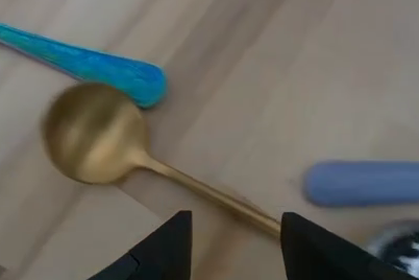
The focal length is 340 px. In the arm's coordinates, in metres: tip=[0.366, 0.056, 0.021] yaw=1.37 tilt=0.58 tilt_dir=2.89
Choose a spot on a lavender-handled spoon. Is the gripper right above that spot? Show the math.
Lavender-handled spoon: at (418, 183)
Spot straight below the gripper: (236, 234)
Gap right in the image ~ 0.072 m
Gap up in the image ~ 0.019 m
Image right, in the arm's axes = (cos(yaw), sin(yaw)) = (cos(1.37), sin(1.37)) = (0.199, 0.980)
Image up, in the arm's axes = (-sin(yaw), cos(yaw)) = (-0.980, 0.199)
Move = gap right * image right + gap up * image up = 0.072 * (0.199, 0.980) + 0.019 * (-0.980, 0.199) = (-0.004, 0.074) m
New position = tip + move = (0.366, 0.056) + (-0.004, 0.074) = (0.362, 0.130) m
Distance to move = sqrt((-0.004)**2 + 0.074**2) = 0.074 m
Lined up (within 0.02 m)? 0.074 >= 0.02, so no
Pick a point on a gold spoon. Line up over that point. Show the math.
Gold spoon: at (100, 141)
Spot straight below the gripper: (236, 234)
Gap right in the image ~ -0.052 m
Gap up in the image ~ 0.034 m
Image right, in the arm's axes = (cos(yaw), sin(yaw)) = (cos(1.37), sin(1.37)) = (0.199, 0.980)
Image up, in the arm's axes = (-sin(yaw), cos(yaw)) = (-0.980, 0.199)
Move = gap right * image right + gap up * image up = -0.052 * (0.199, 0.980) + 0.034 * (-0.980, 0.199) = (-0.044, -0.044) m
New position = tip + move = (0.366, 0.056) + (-0.044, -0.044) = (0.322, 0.012) m
Distance to move = sqrt((-0.044)**2 + (-0.044)**2) = 0.062 m
Already lined up (within 0.02 m)? 0.062 >= 0.02, so no
